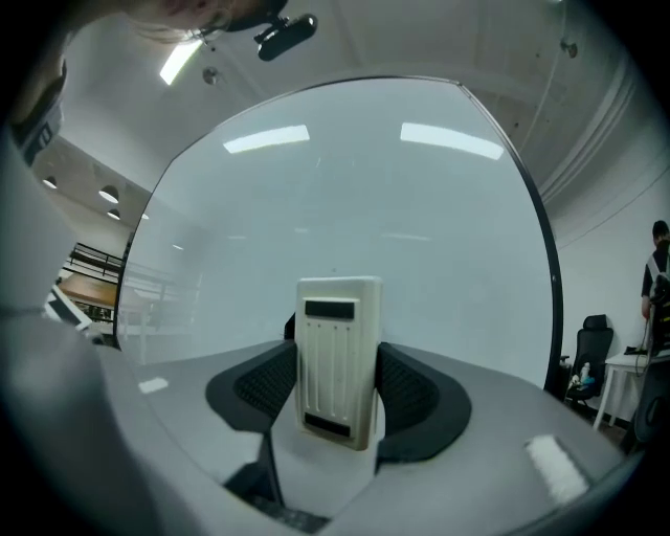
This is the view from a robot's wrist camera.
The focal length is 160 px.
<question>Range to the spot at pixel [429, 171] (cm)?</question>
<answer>Somewhere near 14.3cm.</answer>
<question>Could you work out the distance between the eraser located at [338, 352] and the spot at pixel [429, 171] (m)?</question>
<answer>Estimated: 0.193m.</answer>
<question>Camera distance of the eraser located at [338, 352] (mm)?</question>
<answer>The eraser located at [338, 352] sits about 80mm away.</answer>
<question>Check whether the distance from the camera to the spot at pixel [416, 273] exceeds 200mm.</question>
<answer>no</answer>
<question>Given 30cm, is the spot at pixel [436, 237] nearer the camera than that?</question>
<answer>yes</answer>
